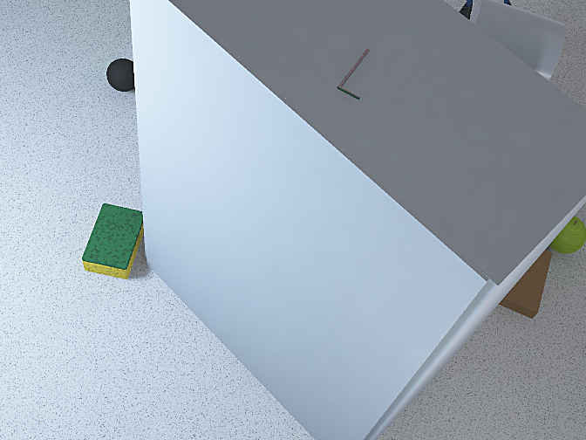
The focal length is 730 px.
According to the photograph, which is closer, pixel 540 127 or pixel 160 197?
pixel 540 127

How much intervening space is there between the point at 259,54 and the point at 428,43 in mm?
158

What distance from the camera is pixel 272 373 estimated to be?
98.3 cm

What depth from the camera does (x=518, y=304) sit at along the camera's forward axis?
44.98 inches

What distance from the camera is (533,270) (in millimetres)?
1180

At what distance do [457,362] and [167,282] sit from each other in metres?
0.455

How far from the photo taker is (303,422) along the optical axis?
1.006 m

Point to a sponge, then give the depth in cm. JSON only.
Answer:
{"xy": [113, 241], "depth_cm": 108.9}

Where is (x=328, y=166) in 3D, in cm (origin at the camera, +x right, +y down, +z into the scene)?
(2.9, -4.4, 60.0)

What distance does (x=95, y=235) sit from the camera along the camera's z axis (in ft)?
3.578

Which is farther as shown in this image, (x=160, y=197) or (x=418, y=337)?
(x=160, y=197)

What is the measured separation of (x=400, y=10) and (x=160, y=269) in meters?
0.572

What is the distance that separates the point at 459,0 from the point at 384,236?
3.654ft

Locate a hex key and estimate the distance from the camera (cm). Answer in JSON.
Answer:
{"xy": [349, 75], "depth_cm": 61.9}

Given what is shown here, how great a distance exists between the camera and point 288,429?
101.2 cm

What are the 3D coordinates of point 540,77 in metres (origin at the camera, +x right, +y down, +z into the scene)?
(0.226, -0.131, 0.656)

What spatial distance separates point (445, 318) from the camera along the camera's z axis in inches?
23.57

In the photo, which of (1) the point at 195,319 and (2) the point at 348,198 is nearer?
(2) the point at 348,198

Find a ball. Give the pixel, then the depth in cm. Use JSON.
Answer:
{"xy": [121, 75], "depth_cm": 124.6}

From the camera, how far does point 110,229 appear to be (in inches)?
43.28
